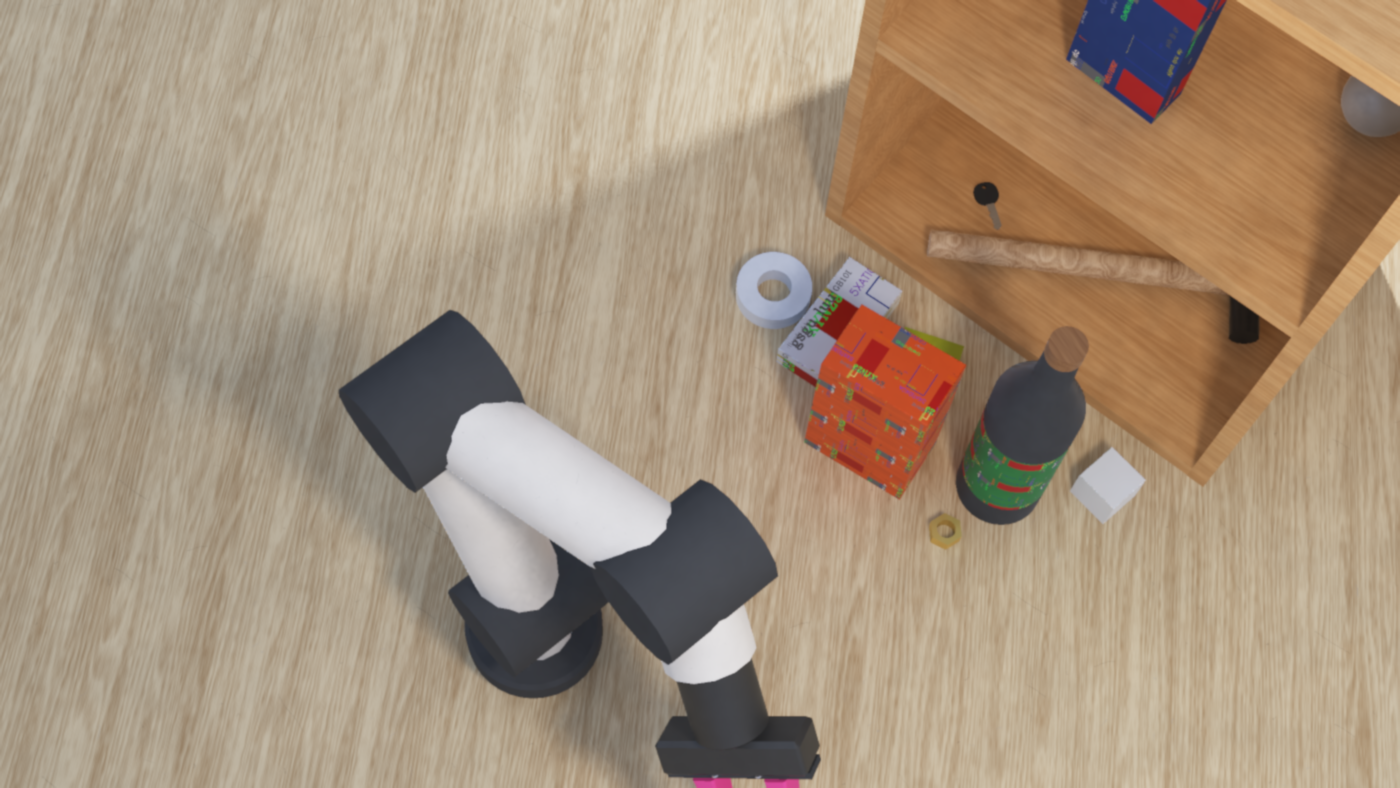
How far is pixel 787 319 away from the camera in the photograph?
1.728 m

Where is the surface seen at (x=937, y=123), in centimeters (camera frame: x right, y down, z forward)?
(22.6, -25.7, 181.2)

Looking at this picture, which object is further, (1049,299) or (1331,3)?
(1049,299)

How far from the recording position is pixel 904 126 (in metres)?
1.752

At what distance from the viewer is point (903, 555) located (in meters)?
1.661

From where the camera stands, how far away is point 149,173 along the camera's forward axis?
5.859 feet

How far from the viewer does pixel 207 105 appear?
181.6 cm

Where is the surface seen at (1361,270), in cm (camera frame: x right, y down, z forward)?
(45.4, -8.5, 130.8)

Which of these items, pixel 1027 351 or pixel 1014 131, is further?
pixel 1027 351

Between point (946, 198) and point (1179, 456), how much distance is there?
321mm

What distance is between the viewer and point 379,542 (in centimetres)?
165.2

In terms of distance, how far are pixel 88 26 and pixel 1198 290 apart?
108.5 centimetres

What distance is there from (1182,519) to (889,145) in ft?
1.404

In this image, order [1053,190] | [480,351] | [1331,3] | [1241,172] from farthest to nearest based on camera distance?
[1053,190] > [1241,172] > [480,351] > [1331,3]

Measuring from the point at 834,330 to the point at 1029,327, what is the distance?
18.0 cm

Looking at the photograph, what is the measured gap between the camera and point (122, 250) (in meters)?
1.754

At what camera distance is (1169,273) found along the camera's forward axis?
1.730m
